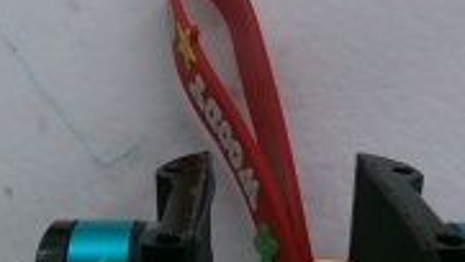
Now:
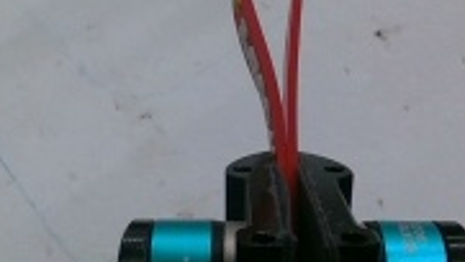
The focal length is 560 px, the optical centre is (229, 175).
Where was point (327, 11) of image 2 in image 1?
out of view
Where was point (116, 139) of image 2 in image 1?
out of view
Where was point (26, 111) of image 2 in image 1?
out of view
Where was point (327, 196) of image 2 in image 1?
on the gripper
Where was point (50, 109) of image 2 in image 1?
out of view
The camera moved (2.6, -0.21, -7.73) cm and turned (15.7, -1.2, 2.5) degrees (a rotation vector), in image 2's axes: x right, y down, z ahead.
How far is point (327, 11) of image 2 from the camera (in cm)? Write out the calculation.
In image 1: out of view, so can't triangulate
Depth by eye ~ 26.9 cm
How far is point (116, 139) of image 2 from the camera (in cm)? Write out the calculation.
In image 1: out of view, so can't triangulate
Depth by eye ~ 24.0 cm
